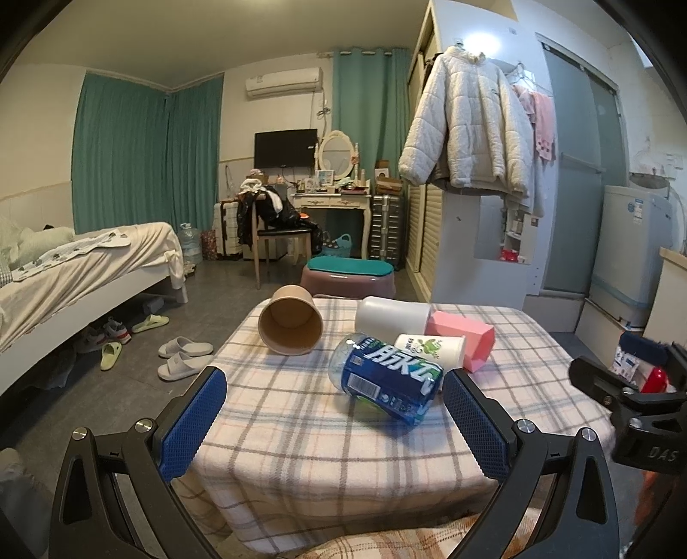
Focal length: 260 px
Need the closer of the checked tablecloth @ [301, 430] and the pink faceted cup @ [477, 335] to the camera. Tell me briefly.
The checked tablecloth is closer to the camera.
Verify: the surface at [232, 317] has smaller depth from the camera than the brown paper cup @ [291, 320].
no
I need the actual distance from the teal cushion @ [351, 266] to the checked tablecloth @ [301, 430], not the on-screen one. Give it in meters. Tell me briefly.
They're about 0.74 metres apart.
Could you estimate how far the surface at [360, 94] is from the camera in meters? Tell me briefly.
Somewhere near 2.26 metres.
Estimate depth: the plain white cup @ [393, 317]. Give it in meters. Tell me briefly.
Around 0.35 metres.
